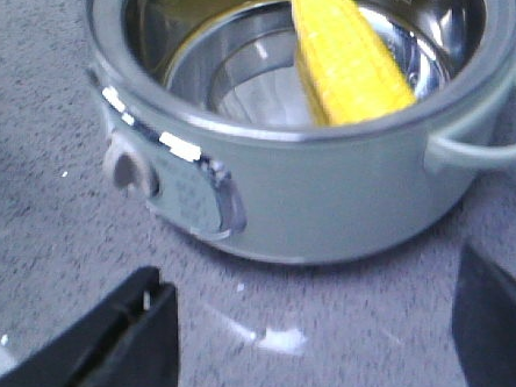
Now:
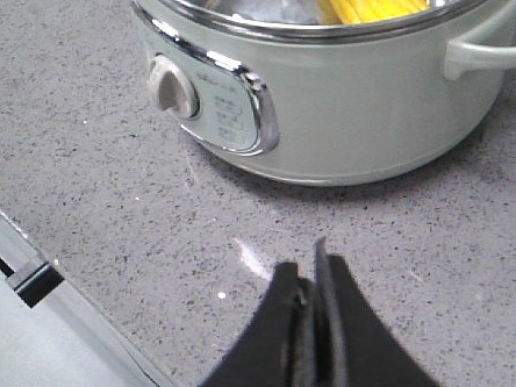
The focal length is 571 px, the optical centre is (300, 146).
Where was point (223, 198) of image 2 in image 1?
[187, 269]
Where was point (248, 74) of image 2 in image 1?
[210, 164]
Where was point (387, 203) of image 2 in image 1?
[361, 280]
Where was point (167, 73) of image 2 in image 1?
[124, 154]
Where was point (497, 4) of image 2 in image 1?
[483, 94]
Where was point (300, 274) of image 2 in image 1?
on the gripper
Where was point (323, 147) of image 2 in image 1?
[293, 233]
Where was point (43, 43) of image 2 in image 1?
[0, 80]
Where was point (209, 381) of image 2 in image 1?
on the gripper
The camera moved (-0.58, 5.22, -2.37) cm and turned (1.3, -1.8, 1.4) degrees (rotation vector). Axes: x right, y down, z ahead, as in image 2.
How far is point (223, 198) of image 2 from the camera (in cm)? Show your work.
Same point in image 1: (187, 269)
Lens distortion: small
With the camera's turn undone = (187, 269) rotated by (-1.3, 1.8, -1.4) degrees = (208, 284)
Disparity in y = 284 - 198 = 86 px
Pixels from centre = 284 - 146 = 138 px
Depth = (focal length × move down - pixels from centre × move ahead) / disparity = (571 × 5.22 - 138 × (-2.37)) / 86 = (2980.62 - (-327.06)) / 86 = 3307.68 / 86 = 38.5 cm
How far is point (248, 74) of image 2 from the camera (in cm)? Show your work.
Same point in image 1: (210, 164)
Lens distortion: small
With the camera's turn undone = (210, 164) rotated by (-1.3, 1.8, -1.4) degrees = (229, 179)
Disparity in y = 179 - 74 = 105 px
Pixels from centre = 179 - 146 = 33 px
Depth = (focal length × move down - pixels from centre × move ahead) / disparity = (571 × 5.22 - 33 × (-2.37)) / 105 = (2980.62 - (-78.21)) / 105 = 3058.83 / 105 = 29.1 cm
